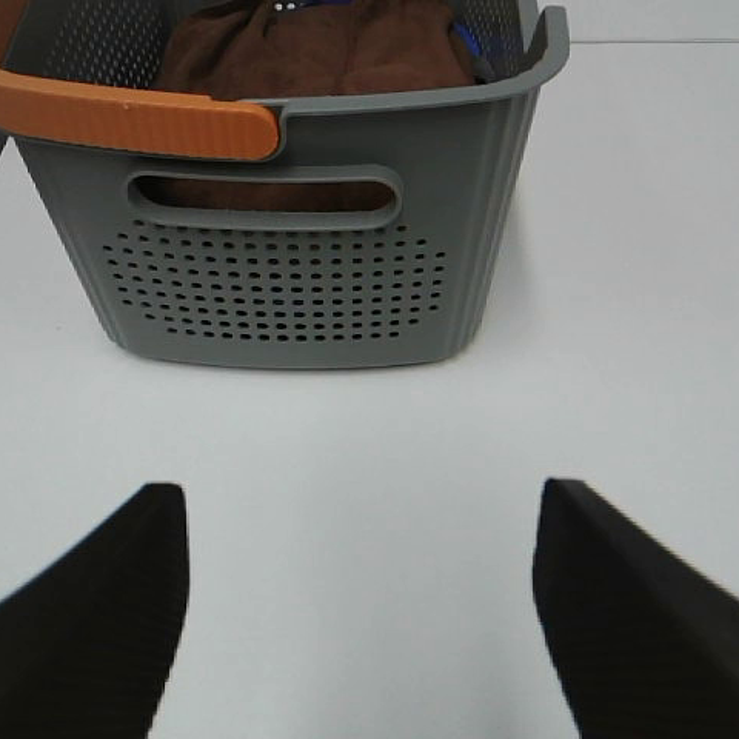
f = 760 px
[INFO] the orange handle lateral displacement from the fingertips: 7.8 centimetres to the left
[INFO] end effector lateral offset to the grey perforated basket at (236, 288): 5.8 centimetres to the left
[INFO] lateral correction for the dark brown towel at (236, 50): left
[INFO] gripper advance needed to reach the grey perforated basket: 26.8 centimetres
[INFO] the dark brown towel at (236, 50) approach depth from the jaw tips: 41.3 centimetres
[INFO] the orange handle along-axis offset from fingertips: 20.9 centimetres
